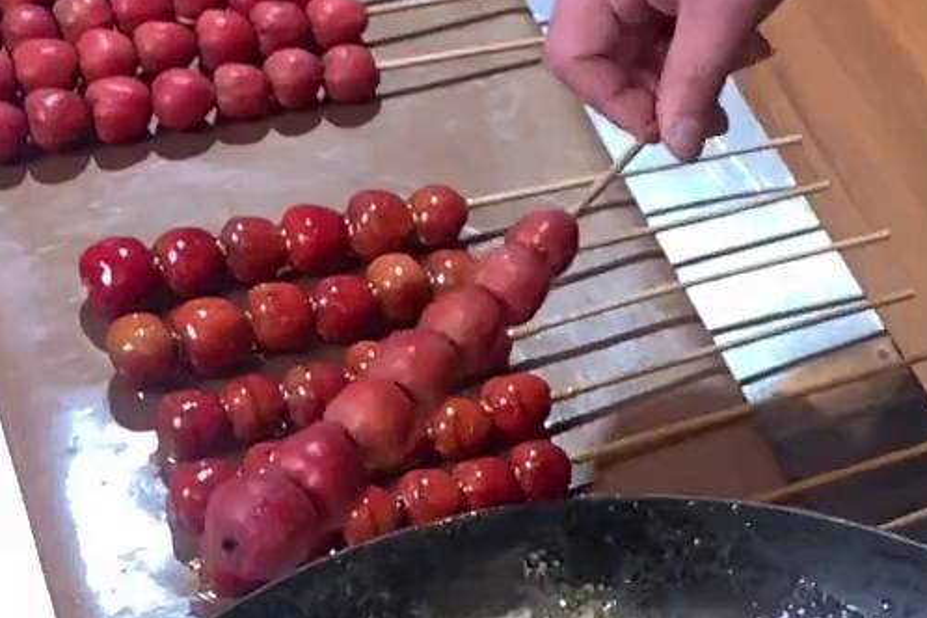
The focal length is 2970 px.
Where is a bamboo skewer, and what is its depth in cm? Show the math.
Pixel: (745, 322)
Endpoints: (520, 362), (911, 298)
Size in the image = sqrt((911 - 520)^2 + (362 - 298)^2) = 396 px
Real size ≈ 13.5 cm
Distance from the camera = focal length * real size / size in the image = 2970 * 13.5 / 396 = 101.2 cm
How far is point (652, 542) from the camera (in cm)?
81.6
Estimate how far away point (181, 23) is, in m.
1.109
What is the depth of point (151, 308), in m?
0.997
